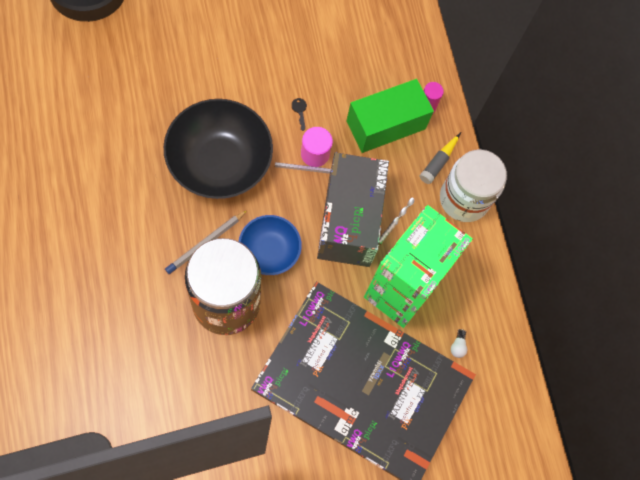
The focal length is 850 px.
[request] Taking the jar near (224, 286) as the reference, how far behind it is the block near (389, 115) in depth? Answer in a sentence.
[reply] Seen from the camera, the block near (389, 115) lies further off than the jar near (224, 286) by about 7.1 in.
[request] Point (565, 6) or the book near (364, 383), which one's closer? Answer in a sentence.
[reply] Between the book near (364, 383) and point (565, 6), the lens is nearest to the book near (364, 383).
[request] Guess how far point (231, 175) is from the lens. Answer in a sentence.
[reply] As far as I can tell, point (231, 175) is 44.6 in from the camera.
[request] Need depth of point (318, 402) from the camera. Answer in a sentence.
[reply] Point (318, 402) lies at roughly 40.8 in from the camera.
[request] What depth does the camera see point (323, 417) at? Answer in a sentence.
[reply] From the lens, point (323, 417) is about 40.6 in away.
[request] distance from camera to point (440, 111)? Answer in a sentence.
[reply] Seen from the camera, point (440, 111) lies at a depth of 46.9 in.
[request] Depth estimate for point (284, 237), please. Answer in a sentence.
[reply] Point (284, 237) has a depth from the camera of 43.7 in.
